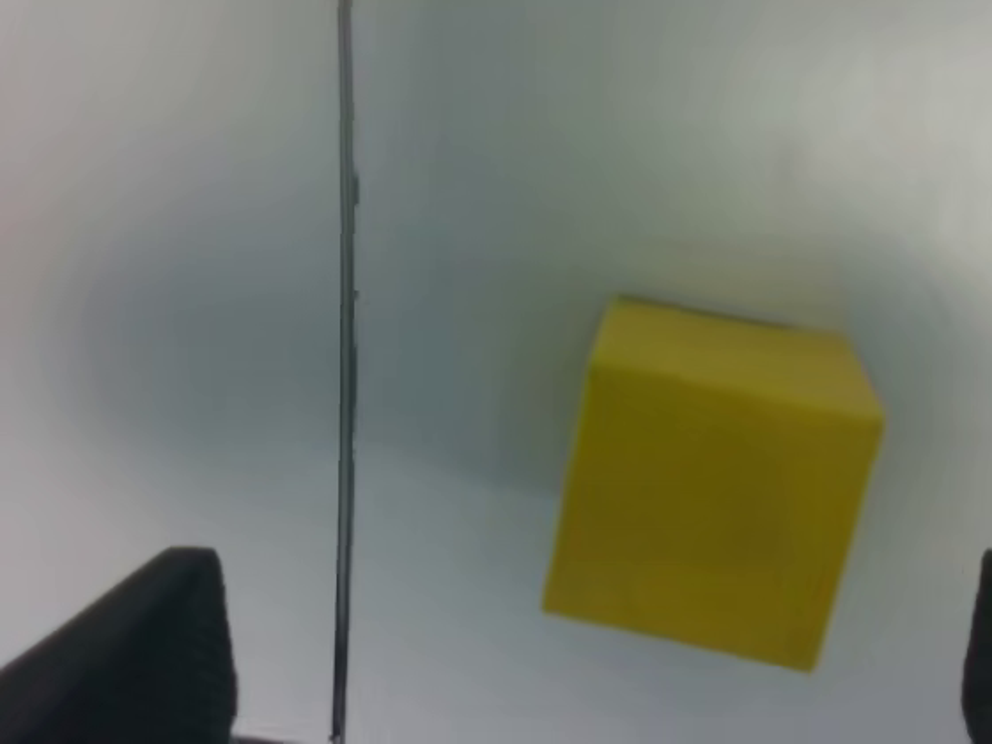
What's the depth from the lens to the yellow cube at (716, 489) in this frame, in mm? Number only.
150

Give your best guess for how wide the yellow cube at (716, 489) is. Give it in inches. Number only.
1.6

